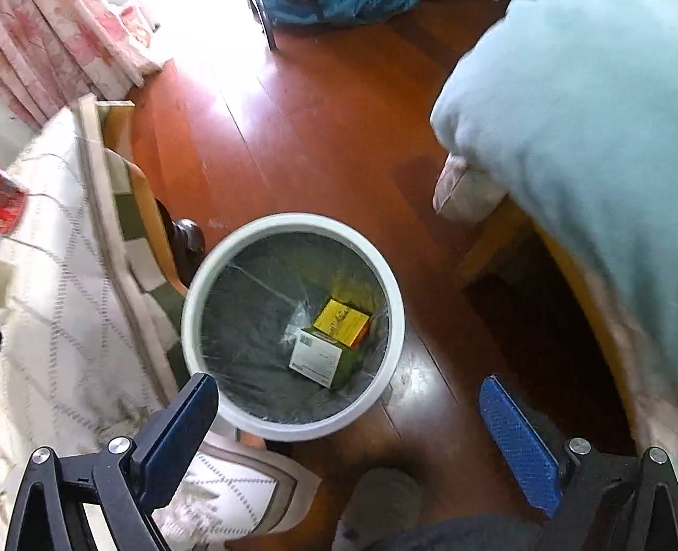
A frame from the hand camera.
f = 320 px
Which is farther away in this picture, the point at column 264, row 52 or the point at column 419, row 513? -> point at column 264, row 52
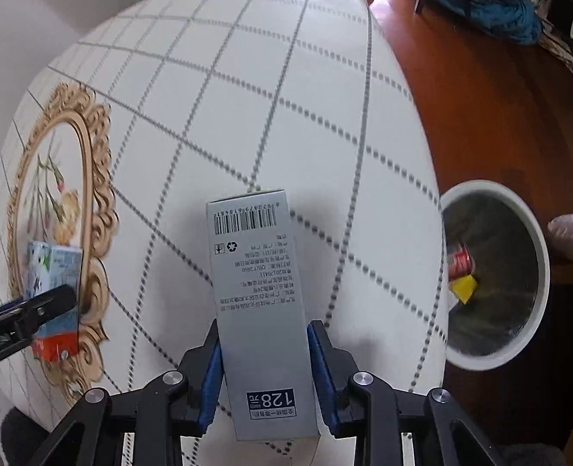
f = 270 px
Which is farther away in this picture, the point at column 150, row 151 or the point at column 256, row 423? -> point at column 150, row 151
